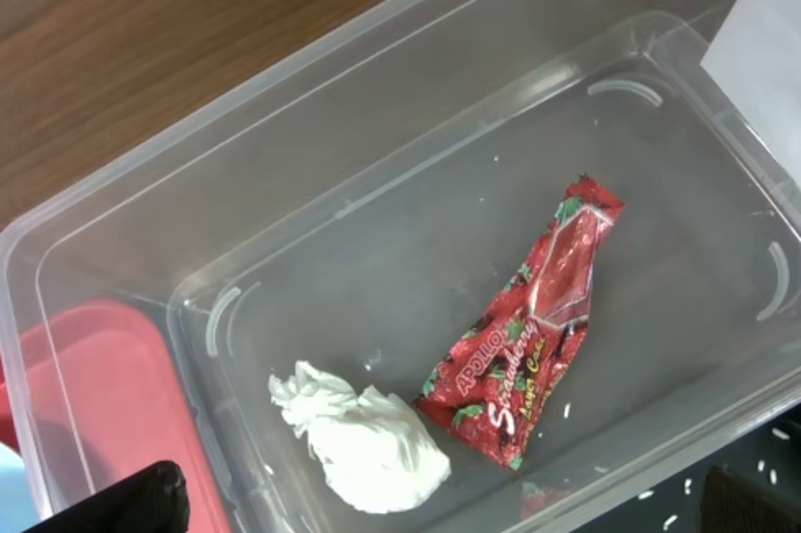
Measured sideways from the fingers, the position of the red wrapper @ (x=491, y=382) is 0.9 inches right.
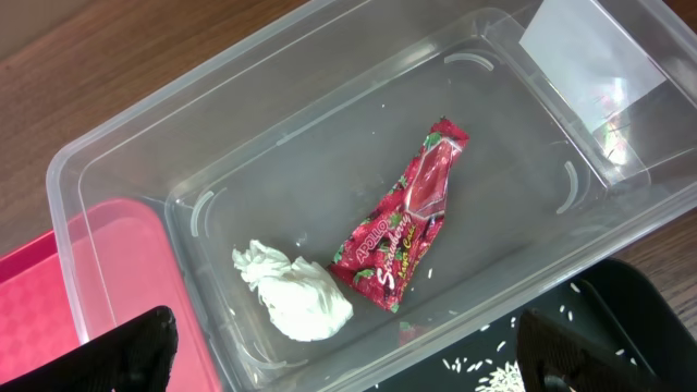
Measured sideways from the fingers, the position of the red wrapper @ (x=383, y=249) is 1.0 inches right.
